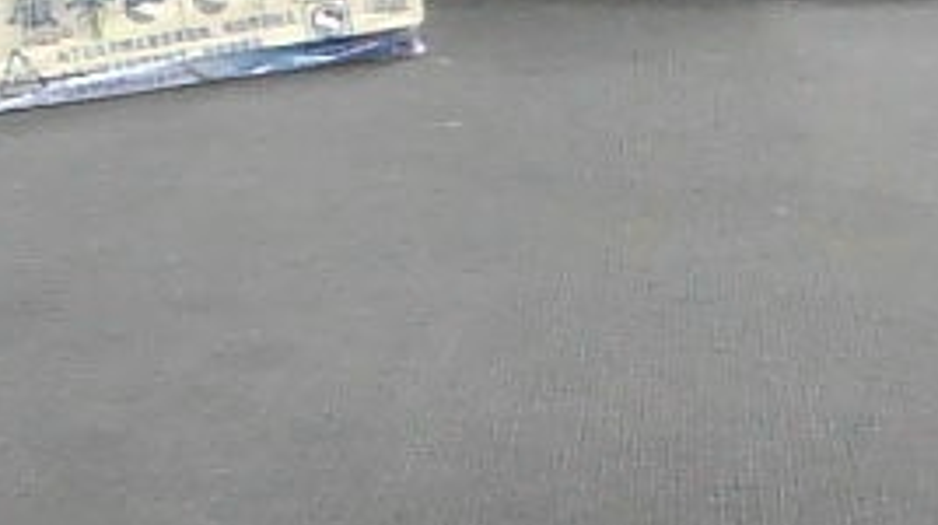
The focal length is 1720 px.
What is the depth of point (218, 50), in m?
0.812
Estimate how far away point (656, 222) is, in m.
0.616
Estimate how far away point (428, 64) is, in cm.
84.0
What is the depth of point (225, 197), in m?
0.650
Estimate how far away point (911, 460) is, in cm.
43.3
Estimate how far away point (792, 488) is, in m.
0.420
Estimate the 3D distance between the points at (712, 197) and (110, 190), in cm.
23.1
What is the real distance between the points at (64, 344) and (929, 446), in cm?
25.7
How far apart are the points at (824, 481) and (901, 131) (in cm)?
33.2
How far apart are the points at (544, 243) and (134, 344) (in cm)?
14.9
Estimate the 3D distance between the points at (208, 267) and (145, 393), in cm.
10.6
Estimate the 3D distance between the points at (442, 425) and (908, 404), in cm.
12.5
